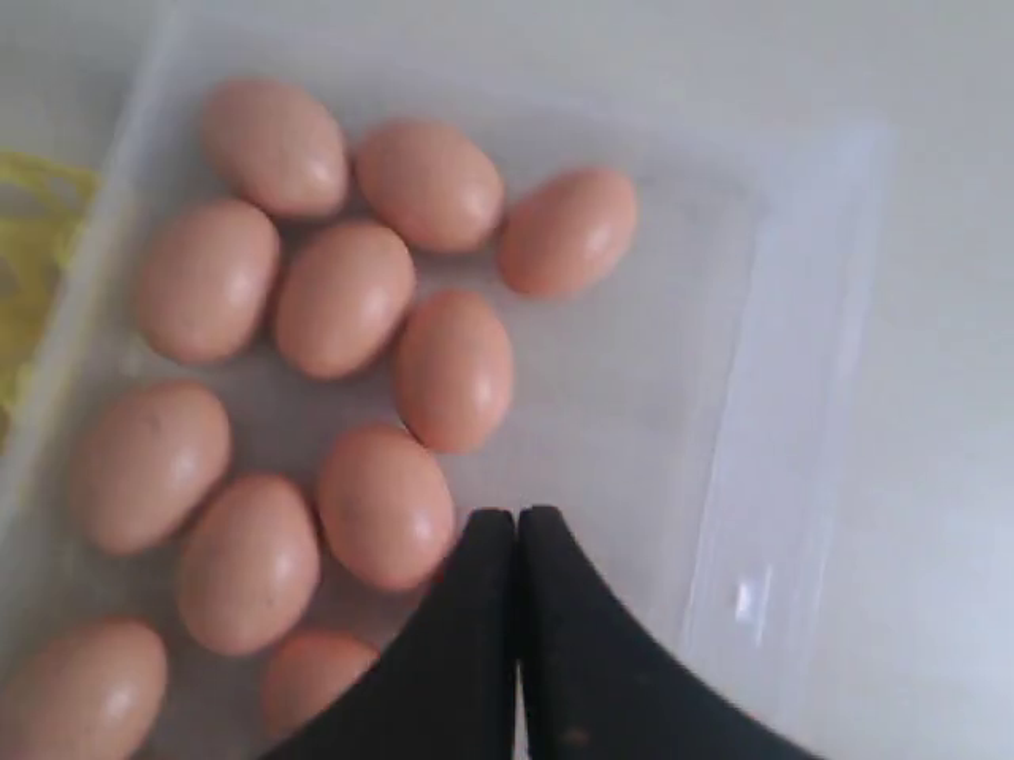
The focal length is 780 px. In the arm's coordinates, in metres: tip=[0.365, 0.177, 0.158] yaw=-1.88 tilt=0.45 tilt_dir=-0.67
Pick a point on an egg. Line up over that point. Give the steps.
Egg: at (384, 507)
Going straight down, the gripper lands at: (432, 479)
Gap right in the image ≈ -0.014 m
Gap up in the image ≈ -0.008 m
Image right, in the arm's axes = (cos(yaw), sin(yaw)) = (cos(-1.88), sin(-1.88)) = (-0.304, -0.953)
Image up, in the arm's axes = (-sin(yaw), cos(yaw)) = (0.953, -0.304)
Move = gap right * image right + gap up * image up = -0.014 * (-0.304, -0.953) + (-0.008) * (0.953, -0.304) = (-0.003, 0.016) m
Target = tip + move = (0.365, 0.177) + (-0.003, 0.016) = (0.362, 0.193) m
Length of the move = sqrt((-0.003)^2 + 0.016^2) = 0.016 m
Already lined up (within 0.02 m)? 0.016 < 0.02, so yes
